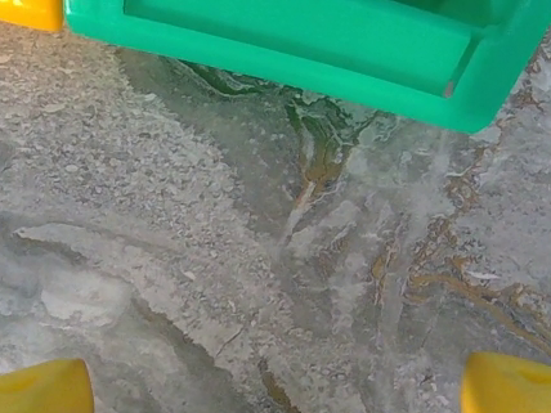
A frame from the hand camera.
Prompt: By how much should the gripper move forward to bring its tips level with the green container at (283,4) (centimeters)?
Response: 6.7 cm.

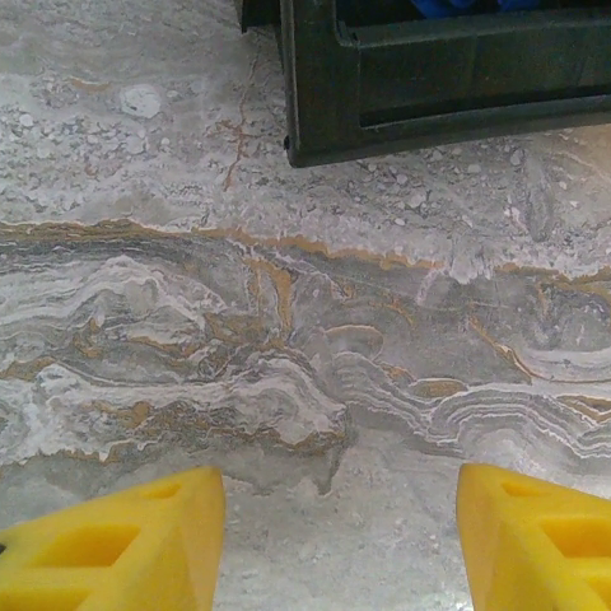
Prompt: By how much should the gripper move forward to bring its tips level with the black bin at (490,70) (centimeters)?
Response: 6.0 cm.

